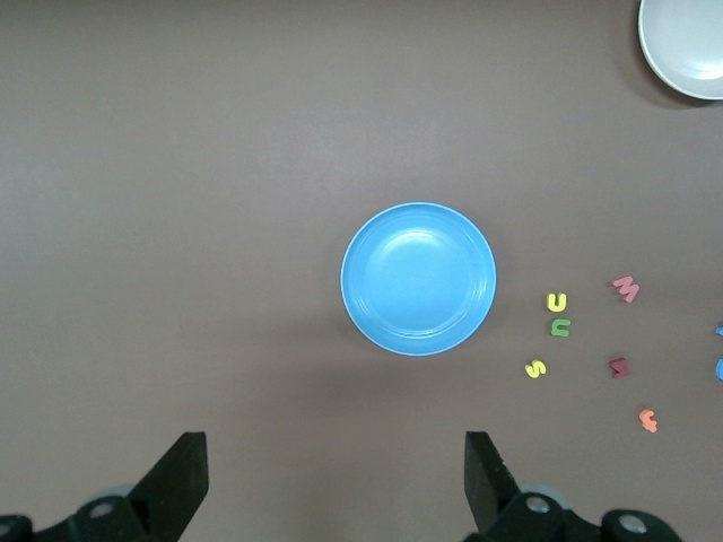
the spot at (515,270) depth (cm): 57.7
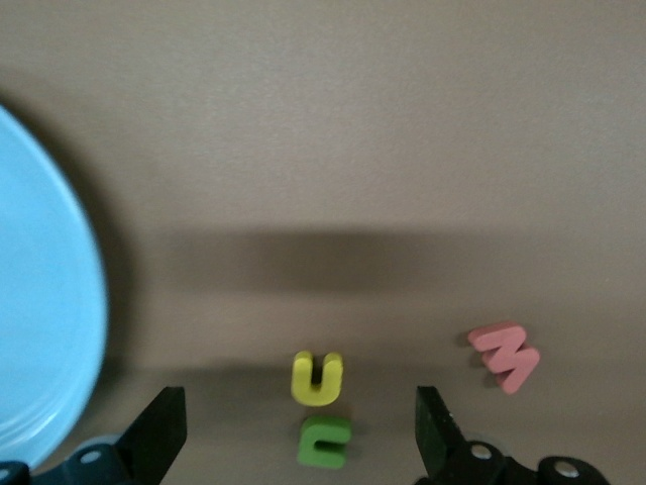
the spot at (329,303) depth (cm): 18.5
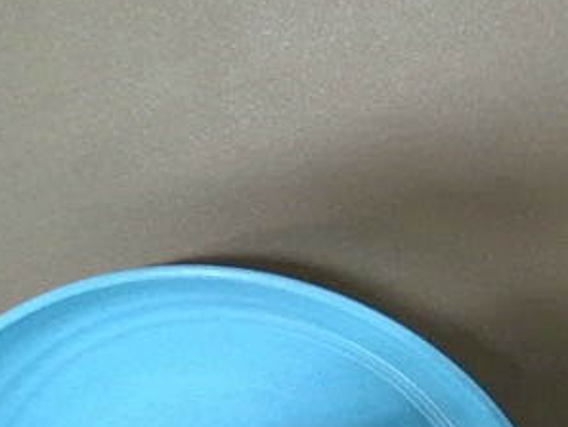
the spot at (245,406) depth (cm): 21.2
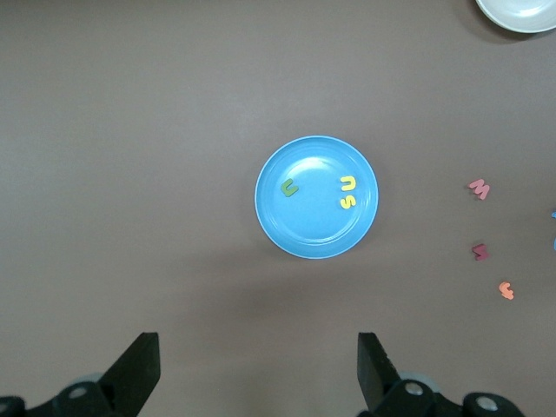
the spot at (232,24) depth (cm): 52.2
